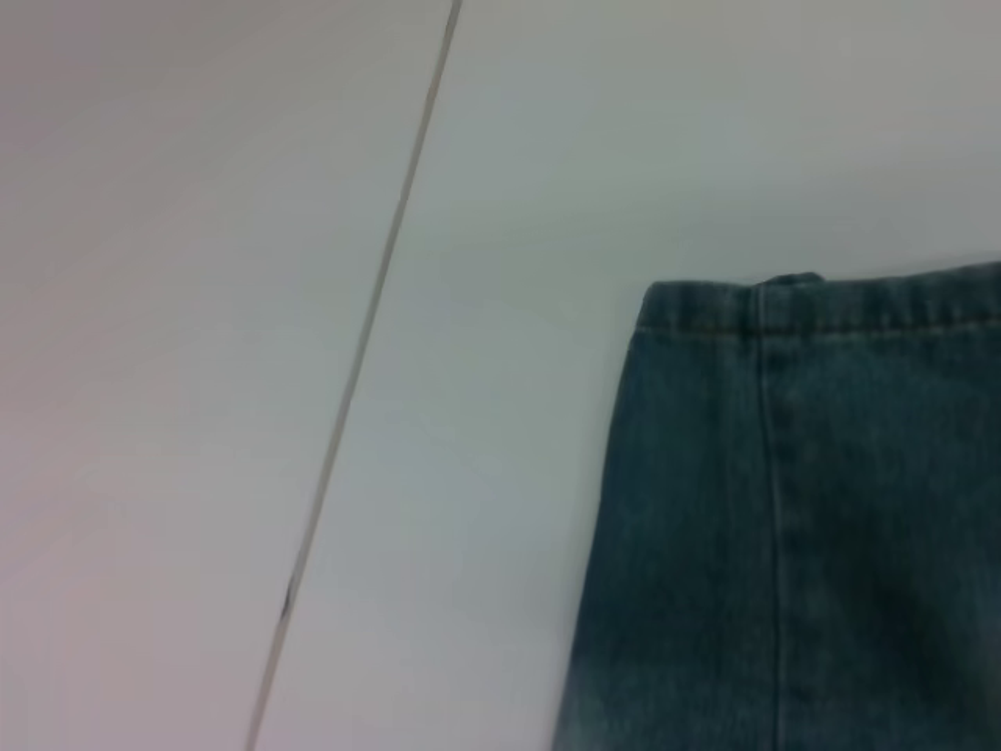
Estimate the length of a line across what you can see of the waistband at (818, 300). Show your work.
Physical span ≈ 2.1 cm
Edge pixels: (817, 276), (821, 334)
Span in the image = √((821 - 817)² + (334 - 276)²) = 58 px
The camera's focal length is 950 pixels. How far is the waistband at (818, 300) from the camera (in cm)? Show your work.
Distance from the camera = focal length · physical span / span in the image = 950 · 2.1 / 58 = 34.4 cm
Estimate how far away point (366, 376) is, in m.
0.43
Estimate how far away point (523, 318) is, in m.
0.40
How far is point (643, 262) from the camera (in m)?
0.39
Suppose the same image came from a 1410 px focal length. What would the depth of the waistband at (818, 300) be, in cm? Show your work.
Distance from the camera = focal length · physical span / span in the image = 1410 · 2.1 / 58 = 51.1 cm
